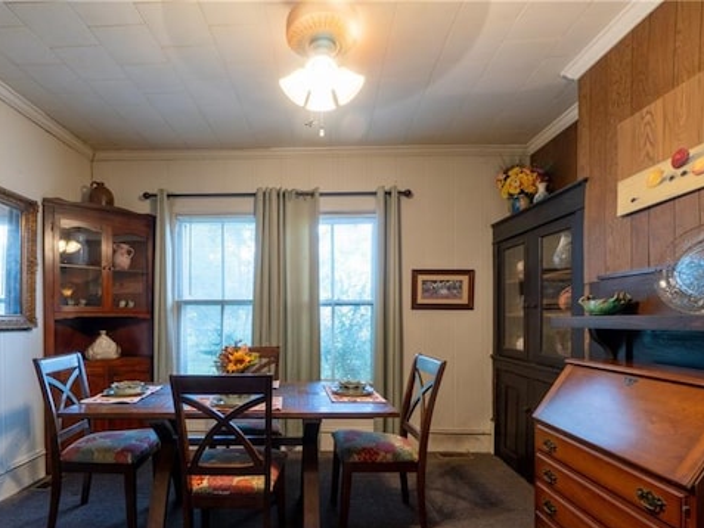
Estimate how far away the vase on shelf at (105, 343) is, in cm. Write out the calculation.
Edge pixels: (85, 352), (121, 352)
Real size ≈ 29.6 cm
Size in the image = 121 - 85 = 36 px
Focal length ≈ 410 px
Depth = focal length × real size / size in the image = 410 × 29.6 / 36 = 337.1 cm
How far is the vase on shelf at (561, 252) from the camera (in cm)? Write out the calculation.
Edge pixels: (565, 231), (559, 268)
Real size ≈ 24.2 cm
Size in the image = √((565 - 559)² + (268 - 231)²) = 37 px
Depth = focal length × real size / size in the image = 410 × 24.2 / 37 = 268.2 cm
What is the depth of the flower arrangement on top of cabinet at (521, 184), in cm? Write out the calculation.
Edge pixels: (496, 183), (546, 178)
Real size ≈ 38.8 cm
Size in the image = √((546 - 496)² + (183 - 178)²) = 50 px
Depth = focal length × real size / size in the image = 410 × 38.8 / 50 = 318.2 cm
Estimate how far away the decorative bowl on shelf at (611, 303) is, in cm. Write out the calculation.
Edge pixels: (581, 307), (637, 302)
Real size ≈ 26.1 cm
Size in the image = √((637 - 581)² + (307 - 302)²) = 56 px
Depth = focal length × real size / size in the image = 410 × 26.1 / 56 = 191.1 cm
